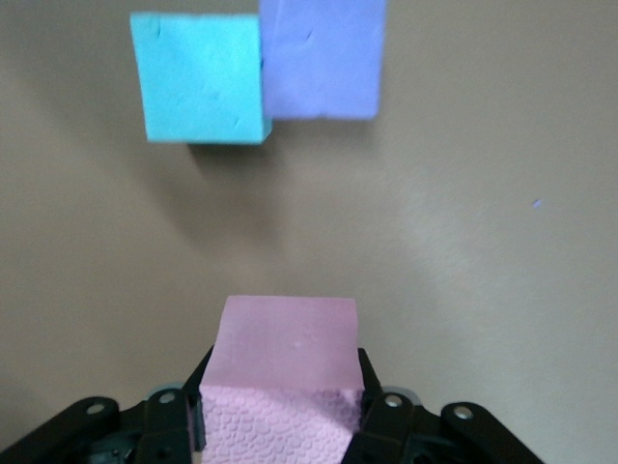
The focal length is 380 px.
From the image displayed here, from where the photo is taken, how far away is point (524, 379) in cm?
33.2

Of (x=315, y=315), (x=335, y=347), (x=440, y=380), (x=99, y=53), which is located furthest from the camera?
(x=440, y=380)

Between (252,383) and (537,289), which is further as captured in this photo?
(537,289)

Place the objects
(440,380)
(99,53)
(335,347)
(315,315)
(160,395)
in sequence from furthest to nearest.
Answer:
(440,380)
(99,53)
(315,315)
(335,347)
(160,395)

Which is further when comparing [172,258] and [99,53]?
[172,258]

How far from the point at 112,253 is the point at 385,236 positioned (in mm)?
207

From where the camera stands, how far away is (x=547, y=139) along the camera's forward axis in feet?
0.836

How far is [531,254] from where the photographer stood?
0.287m

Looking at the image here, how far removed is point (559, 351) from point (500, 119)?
21.1cm

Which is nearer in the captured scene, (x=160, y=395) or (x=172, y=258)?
(x=160, y=395)

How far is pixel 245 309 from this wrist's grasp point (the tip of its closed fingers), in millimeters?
36

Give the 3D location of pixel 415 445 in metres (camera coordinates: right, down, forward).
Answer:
(0.029, 0.058, 0.103)

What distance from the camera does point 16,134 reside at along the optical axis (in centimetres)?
25.0

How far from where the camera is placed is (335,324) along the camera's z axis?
0.529ft

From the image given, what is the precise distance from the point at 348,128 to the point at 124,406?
1.028 ft

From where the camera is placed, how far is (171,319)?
0.305 metres

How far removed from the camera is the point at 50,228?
27.5 centimetres

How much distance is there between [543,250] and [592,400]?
0.171m

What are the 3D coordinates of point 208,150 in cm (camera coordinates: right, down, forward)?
(-7.1, -5.9, 25.5)

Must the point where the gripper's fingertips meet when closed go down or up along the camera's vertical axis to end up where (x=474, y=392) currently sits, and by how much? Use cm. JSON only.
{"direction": "down", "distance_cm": 8.0}

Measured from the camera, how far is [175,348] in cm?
31.6

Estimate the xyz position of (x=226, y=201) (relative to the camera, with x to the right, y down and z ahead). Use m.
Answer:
(-0.061, -0.025, 0.269)

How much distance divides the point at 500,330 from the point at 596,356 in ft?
0.306

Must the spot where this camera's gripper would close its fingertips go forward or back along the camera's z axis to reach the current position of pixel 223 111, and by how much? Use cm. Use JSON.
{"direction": "forward", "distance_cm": 2.7}

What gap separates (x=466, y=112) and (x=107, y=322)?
31.7 cm

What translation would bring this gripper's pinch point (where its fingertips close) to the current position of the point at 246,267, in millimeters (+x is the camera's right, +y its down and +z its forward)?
(-40, -38, 124)

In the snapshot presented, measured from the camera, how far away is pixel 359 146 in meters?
0.255
